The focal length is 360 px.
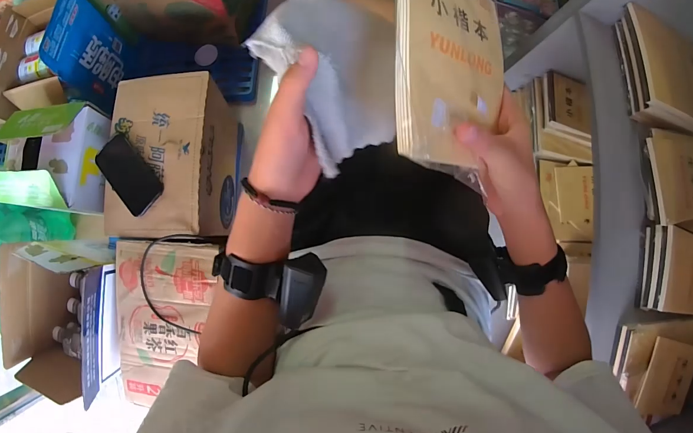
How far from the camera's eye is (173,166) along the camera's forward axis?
564mm

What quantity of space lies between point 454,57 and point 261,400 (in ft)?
1.015

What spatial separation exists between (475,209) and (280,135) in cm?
22.8

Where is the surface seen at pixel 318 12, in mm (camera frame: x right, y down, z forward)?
(-24, -160, 253)

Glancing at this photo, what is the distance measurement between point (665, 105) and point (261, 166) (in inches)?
21.84

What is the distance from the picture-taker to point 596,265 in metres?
0.433

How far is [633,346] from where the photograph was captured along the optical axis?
379mm

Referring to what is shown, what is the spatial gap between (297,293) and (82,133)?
527 mm

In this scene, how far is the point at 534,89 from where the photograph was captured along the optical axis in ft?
2.511

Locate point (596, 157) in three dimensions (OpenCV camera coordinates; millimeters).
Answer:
(371, -90, 442)

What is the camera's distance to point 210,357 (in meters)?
0.330

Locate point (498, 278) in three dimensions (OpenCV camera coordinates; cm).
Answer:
(16.5, 6.8, 36.6)

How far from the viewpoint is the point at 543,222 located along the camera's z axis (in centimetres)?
29.4

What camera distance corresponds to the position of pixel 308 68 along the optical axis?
0.223 m

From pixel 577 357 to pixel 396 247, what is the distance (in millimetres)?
253

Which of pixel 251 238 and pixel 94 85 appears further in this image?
pixel 94 85

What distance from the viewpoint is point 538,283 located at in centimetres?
31.9

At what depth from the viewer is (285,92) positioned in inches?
9.05

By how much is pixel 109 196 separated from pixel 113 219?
41 millimetres
